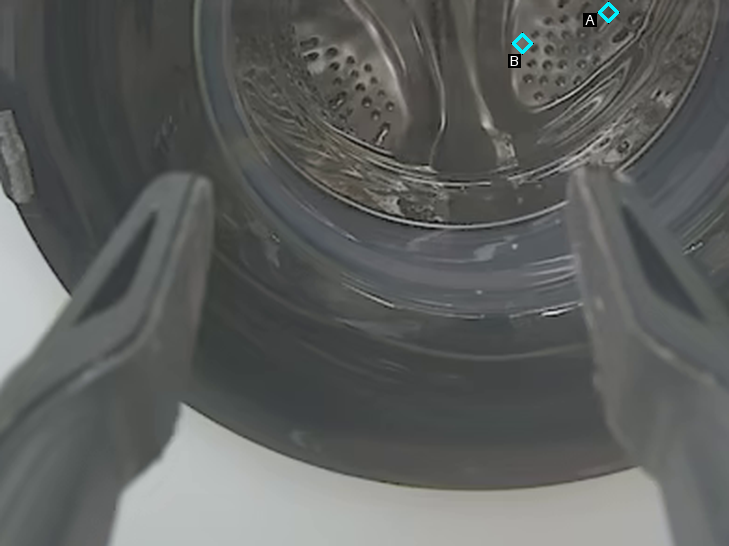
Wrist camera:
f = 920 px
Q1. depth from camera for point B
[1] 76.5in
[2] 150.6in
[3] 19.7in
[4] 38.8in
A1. 3

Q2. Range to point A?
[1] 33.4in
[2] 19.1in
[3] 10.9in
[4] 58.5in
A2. 2

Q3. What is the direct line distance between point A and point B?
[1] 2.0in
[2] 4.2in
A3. 1

